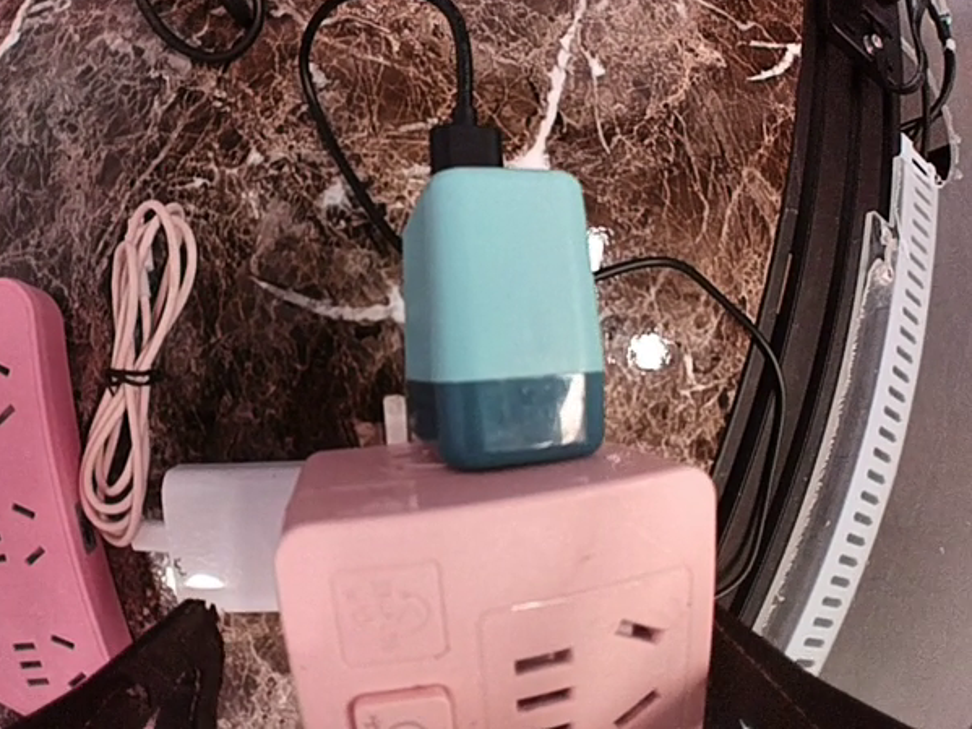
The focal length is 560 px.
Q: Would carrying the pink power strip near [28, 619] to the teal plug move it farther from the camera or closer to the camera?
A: closer
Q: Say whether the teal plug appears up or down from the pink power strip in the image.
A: up
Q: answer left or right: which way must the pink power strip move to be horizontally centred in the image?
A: right
